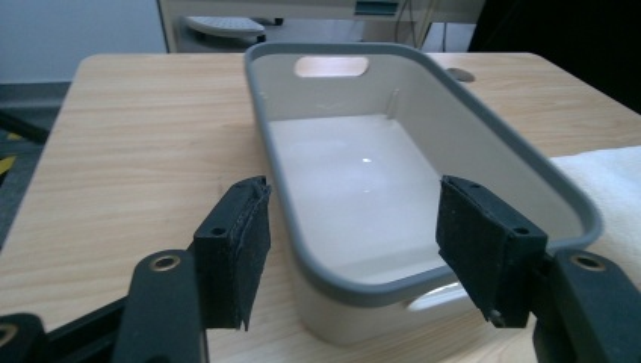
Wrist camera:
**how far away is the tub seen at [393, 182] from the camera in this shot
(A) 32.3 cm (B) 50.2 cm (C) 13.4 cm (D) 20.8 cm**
(A)

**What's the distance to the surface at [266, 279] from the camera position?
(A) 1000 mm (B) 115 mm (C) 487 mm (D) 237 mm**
(D)

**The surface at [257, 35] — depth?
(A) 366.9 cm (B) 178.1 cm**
(B)

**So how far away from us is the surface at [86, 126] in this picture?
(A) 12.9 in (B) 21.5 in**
(A)

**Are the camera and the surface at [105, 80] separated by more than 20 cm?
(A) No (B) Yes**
(B)

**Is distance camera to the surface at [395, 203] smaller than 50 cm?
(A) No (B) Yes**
(B)

